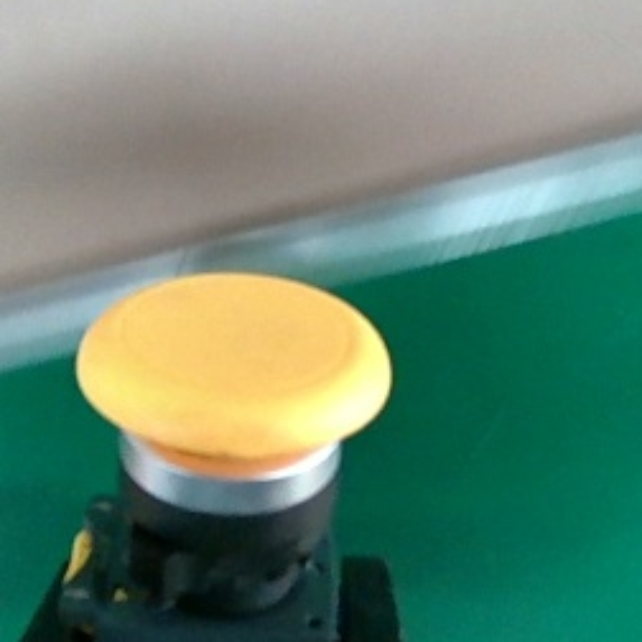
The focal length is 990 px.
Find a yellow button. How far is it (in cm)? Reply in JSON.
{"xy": [240, 370], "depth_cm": 12.4}
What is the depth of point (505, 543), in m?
0.187
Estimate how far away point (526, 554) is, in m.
0.187
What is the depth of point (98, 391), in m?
0.123
